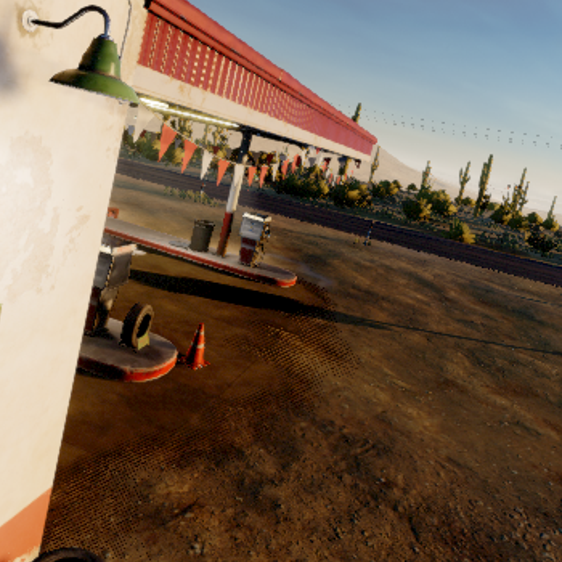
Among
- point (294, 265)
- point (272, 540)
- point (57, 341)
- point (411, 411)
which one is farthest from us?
point (294, 265)

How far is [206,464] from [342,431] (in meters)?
2.27

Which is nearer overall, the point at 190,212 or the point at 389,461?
the point at 389,461

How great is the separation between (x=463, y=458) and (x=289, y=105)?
579 centimetres

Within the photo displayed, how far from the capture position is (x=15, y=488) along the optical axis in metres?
4.05

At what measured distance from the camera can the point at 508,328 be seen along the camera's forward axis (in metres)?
15.4

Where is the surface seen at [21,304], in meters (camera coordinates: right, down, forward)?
(-1.66, 0.12, 3.41)

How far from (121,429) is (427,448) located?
4.37 meters

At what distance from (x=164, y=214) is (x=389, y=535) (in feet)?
54.5

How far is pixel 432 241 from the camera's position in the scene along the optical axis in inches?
1137

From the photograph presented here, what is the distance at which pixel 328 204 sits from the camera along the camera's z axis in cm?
3604

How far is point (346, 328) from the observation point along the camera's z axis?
1255 centimetres

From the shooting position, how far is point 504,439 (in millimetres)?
8880

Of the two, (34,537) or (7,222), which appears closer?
(7,222)

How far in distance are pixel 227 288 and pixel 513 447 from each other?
7434 millimetres

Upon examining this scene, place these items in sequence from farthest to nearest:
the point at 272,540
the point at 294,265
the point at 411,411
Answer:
the point at 294,265 > the point at 411,411 > the point at 272,540

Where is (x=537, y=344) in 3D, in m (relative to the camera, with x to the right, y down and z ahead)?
(7.05, 1.63, 14.36)

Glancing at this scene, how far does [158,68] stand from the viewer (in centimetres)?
393

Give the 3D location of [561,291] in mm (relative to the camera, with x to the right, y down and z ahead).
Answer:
(12058, 301, 22060)

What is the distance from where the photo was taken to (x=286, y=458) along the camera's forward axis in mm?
7022

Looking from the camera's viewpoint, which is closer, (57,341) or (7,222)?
(7,222)

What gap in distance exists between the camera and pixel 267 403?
27.3ft

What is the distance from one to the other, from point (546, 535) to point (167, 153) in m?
37.8
